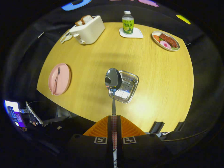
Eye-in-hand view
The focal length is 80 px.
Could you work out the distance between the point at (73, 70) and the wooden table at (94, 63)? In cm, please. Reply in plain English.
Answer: Around 13.9 cm, point to point.
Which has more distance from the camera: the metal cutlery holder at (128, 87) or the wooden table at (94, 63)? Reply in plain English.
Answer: The farther one is the wooden table.
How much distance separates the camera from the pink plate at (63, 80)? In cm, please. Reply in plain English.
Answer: Maybe 38.4 cm.
